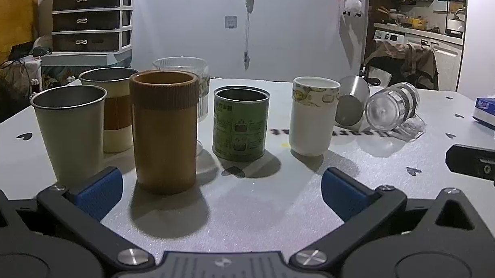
Suppose someone exchanges the positions of the steel tumbler @ (69, 129) and the tall brown cup @ (164, 129); where would the tall brown cup @ (164, 129) sit relative to the steel tumbler @ (69, 129) in the photo, right or left?

Left.

If a card slides sideways across the lens and the tall brown cup @ (164, 129) is still visible after the steel tumbler @ (69, 129) is hidden, which side did the card come from, left or right?

Left.

If the banded cup @ (114, 111) were slid straight up to the top edge of the photo, would it still be in the left half?

Yes.

